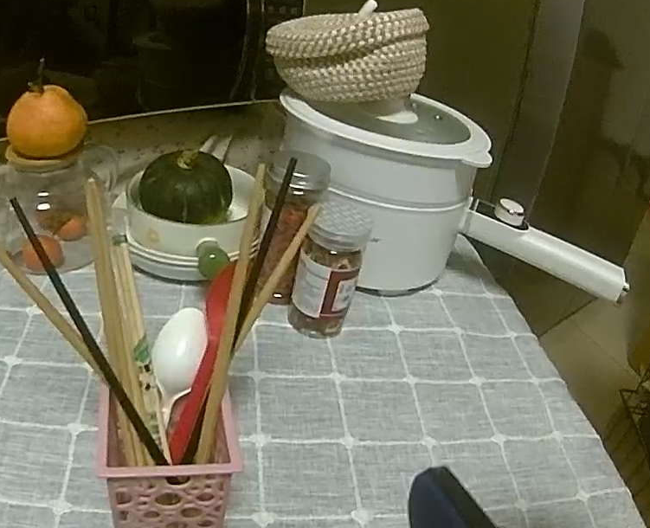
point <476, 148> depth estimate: 0.525 m
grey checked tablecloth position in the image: <293, 430>
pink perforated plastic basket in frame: Yes
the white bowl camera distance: 0.498 m
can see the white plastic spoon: Yes
